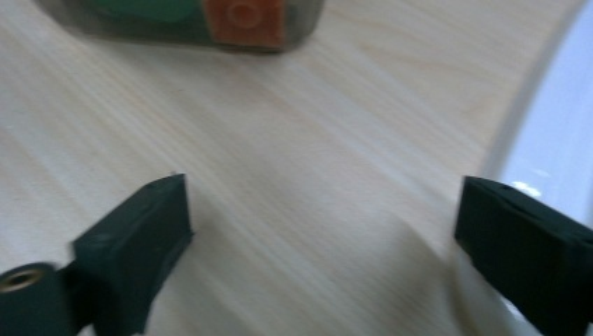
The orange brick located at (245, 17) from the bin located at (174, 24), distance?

3.3 cm

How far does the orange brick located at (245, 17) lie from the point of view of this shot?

12.0 cm

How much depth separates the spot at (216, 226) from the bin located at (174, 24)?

2.5 cm

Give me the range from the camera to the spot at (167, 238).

7.2 cm

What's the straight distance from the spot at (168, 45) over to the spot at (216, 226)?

9.0 cm

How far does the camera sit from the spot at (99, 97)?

12.3 cm

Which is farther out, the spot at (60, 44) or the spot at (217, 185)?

the spot at (60, 44)

